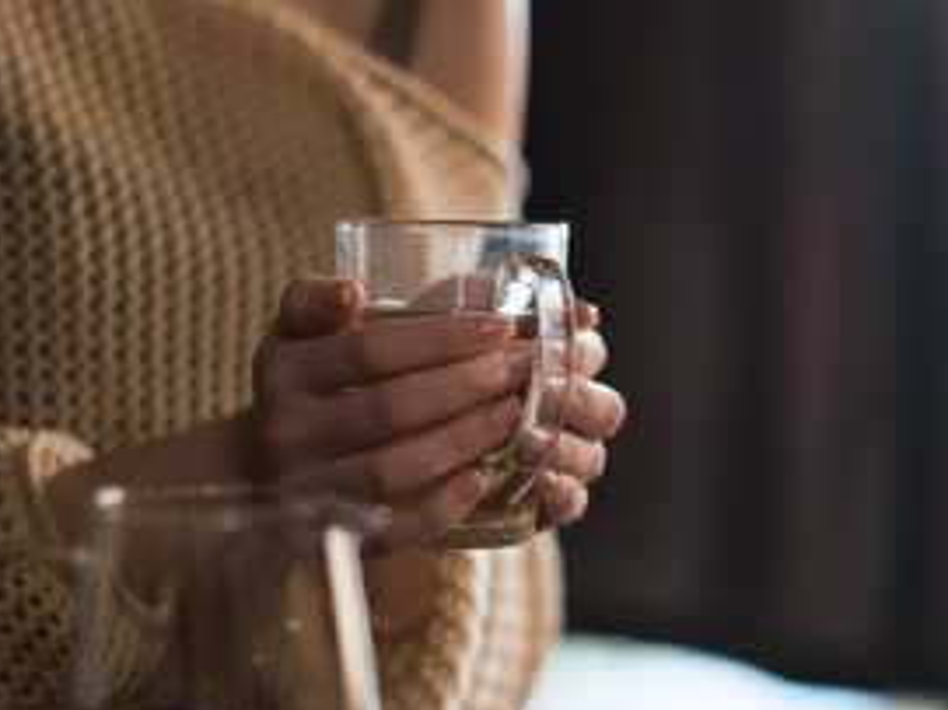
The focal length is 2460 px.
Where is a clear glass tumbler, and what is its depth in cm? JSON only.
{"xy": [480, 288], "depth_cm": 96.1}
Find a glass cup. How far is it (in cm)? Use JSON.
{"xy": [208, 659], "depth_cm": 71.9}
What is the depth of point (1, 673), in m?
1.05
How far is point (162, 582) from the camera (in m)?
0.72
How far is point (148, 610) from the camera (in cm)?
72.0
